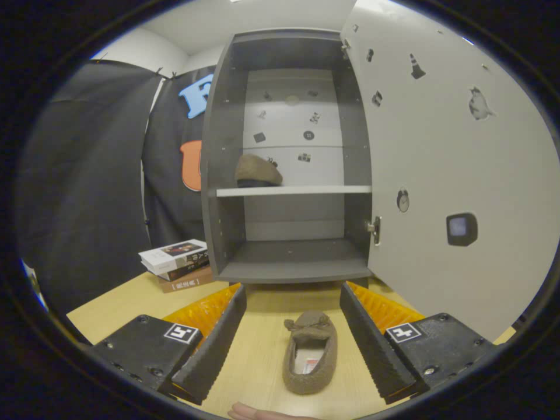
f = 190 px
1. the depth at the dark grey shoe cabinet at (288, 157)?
0.628 m or so.
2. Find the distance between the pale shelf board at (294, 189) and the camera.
The pale shelf board at (294, 189) sits about 0.375 m away.
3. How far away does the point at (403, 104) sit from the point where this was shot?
Roughly 0.205 m.
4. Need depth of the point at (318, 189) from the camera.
Maybe 0.370 m.
